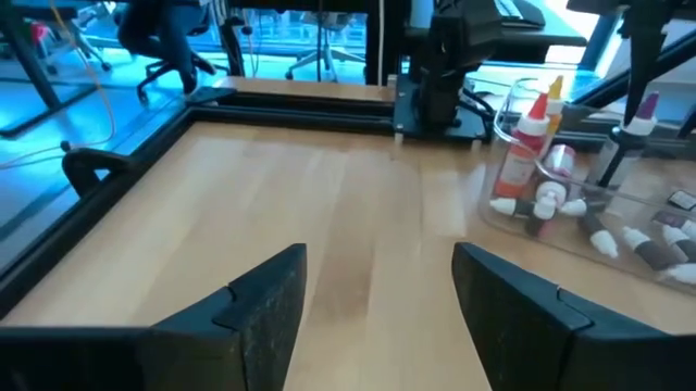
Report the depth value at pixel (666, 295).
31.1 centimetres
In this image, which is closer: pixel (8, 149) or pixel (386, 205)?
Pixel (386, 205)
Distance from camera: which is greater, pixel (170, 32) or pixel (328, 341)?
Pixel (170, 32)
